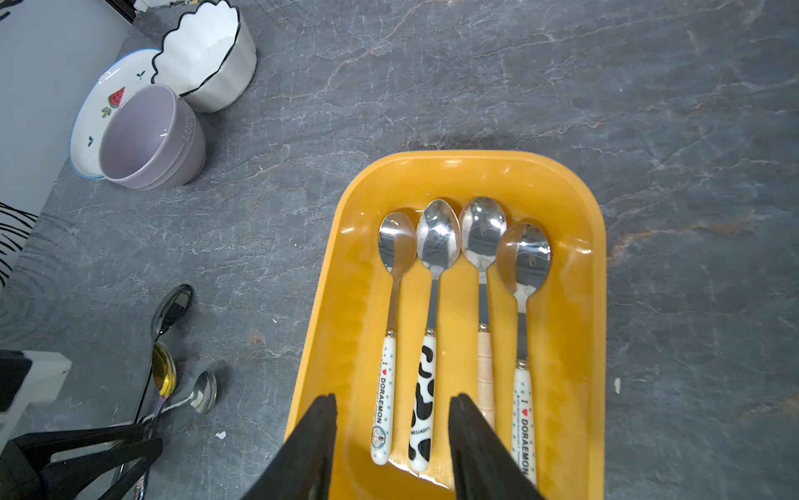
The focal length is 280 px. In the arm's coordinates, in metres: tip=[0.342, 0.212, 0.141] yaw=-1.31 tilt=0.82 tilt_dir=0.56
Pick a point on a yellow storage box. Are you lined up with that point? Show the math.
Yellow storage box: at (467, 157)
Going straight down, the gripper lands at: (444, 374)
Error right in the picture ~ 0.030 m
Error up in the picture ~ 0.131 m
Picture right, in the arm's axes = (cos(yaw), sin(yaw)) = (cos(-1.31), sin(-1.31)) = (0.258, -0.966)
Picture up, in the arm's axes = (-sin(yaw), cos(yaw)) = (0.966, 0.258)
Move = error right * picture right + error up * picture up = 0.030 * (0.258, -0.966) + 0.131 * (0.966, 0.258) = (0.134, 0.005) m
New position = tip + move = (0.342, 0.212) + (0.134, 0.005) = (0.476, 0.217) m
Distance to move = sqrt(0.134**2 + 0.005**2) = 0.134 m
Lined up (within 0.02 m)? 0.134 >= 0.02, so no
